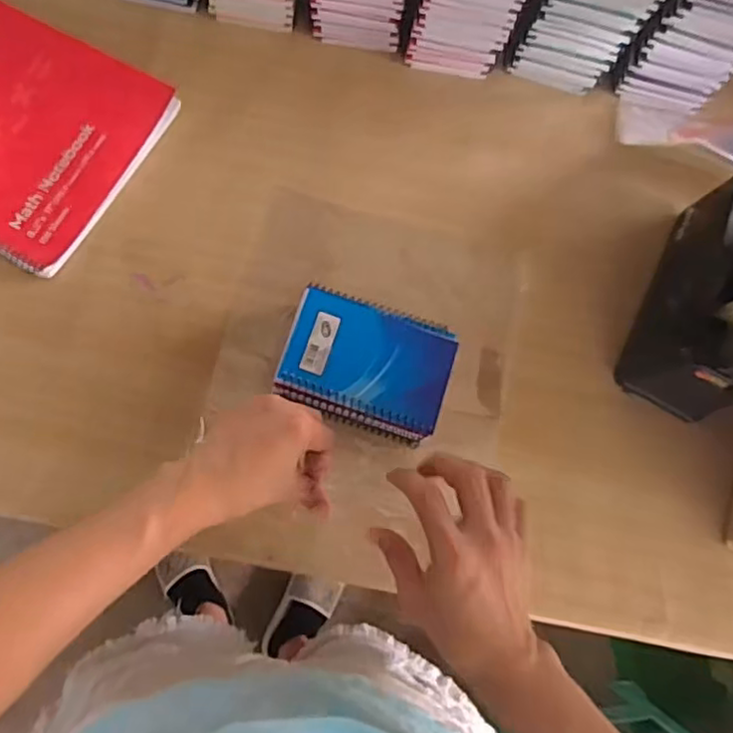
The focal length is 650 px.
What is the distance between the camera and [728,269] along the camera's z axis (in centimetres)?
57.7

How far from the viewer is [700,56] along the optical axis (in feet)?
2.093

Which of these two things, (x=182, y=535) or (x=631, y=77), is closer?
(x=182, y=535)

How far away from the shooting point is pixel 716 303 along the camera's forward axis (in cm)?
58.3

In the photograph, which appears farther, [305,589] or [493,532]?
[305,589]

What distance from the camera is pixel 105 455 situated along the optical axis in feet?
1.763

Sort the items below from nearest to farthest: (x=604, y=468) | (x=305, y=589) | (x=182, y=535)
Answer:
(x=182, y=535) < (x=604, y=468) < (x=305, y=589)

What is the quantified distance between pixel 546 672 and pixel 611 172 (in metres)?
0.476

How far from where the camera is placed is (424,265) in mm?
626

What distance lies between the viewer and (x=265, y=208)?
0.596 metres

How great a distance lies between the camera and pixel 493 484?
1.435 feet

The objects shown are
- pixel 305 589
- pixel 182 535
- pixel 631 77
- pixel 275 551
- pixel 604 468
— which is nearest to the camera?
pixel 182 535

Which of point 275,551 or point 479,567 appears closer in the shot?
point 479,567

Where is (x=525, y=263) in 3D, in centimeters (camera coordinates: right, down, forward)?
(14.7, -10.0, 62.7)

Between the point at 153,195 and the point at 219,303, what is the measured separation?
0.122 meters

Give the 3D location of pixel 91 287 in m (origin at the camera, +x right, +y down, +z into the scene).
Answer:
(-0.248, -0.072, 0.555)

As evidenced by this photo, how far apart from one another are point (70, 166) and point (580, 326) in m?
0.495

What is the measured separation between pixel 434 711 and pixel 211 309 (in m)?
0.392

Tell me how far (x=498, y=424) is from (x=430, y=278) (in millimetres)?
146

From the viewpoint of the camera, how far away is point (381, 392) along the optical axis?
0.526 metres

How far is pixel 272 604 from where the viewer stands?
1.462 metres

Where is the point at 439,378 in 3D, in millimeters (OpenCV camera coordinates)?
(56, 7, 538)

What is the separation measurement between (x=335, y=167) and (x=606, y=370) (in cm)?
31.5
